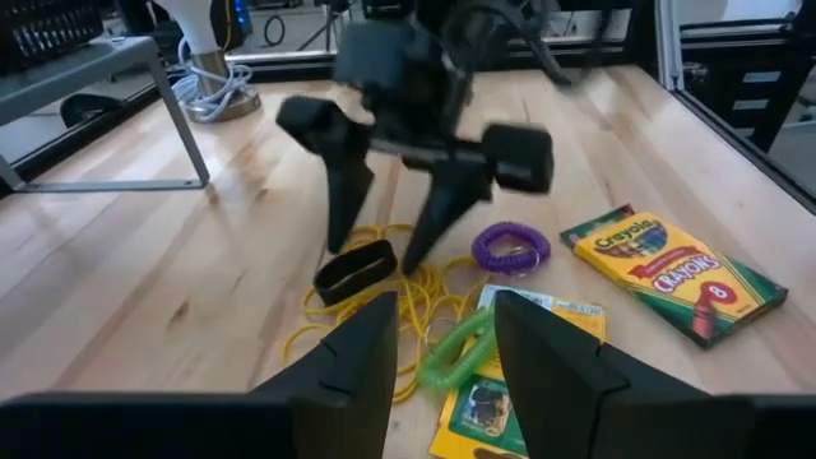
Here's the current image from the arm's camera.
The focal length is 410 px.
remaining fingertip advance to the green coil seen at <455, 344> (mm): 92
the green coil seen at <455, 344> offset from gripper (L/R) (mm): right by 13
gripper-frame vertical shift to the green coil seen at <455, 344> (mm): down by 76
